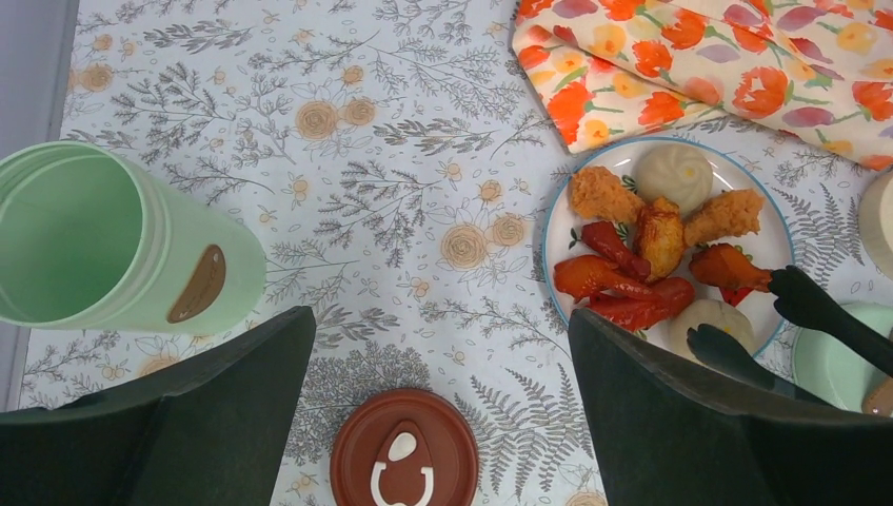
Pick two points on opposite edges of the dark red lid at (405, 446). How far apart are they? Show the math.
Physical size ≈ 11.0 cm
Edges: (333, 446), (476, 446)
Size in pixels = 476 - 333 = 143 px
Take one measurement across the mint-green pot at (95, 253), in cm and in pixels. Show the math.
Physical size ≈ 10.0 cm
Edges: (129, 330), (135, 163)
Size in pixels = √((135 - 129)² + (330 - 163)²) = 167 px
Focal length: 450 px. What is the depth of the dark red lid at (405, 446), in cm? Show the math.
Distance from the camera = focal length × physical size / size in pixels = 450 × 11.0 / 143 = 34.6 cm
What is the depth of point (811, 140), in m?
0.390
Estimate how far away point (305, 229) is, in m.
0.399
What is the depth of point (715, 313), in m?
0.337
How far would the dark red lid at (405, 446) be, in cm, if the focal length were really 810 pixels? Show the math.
Distance from the camera = focal length × physical size / size in pixels = 810 × 11.0 / 143 = 62.3 cm
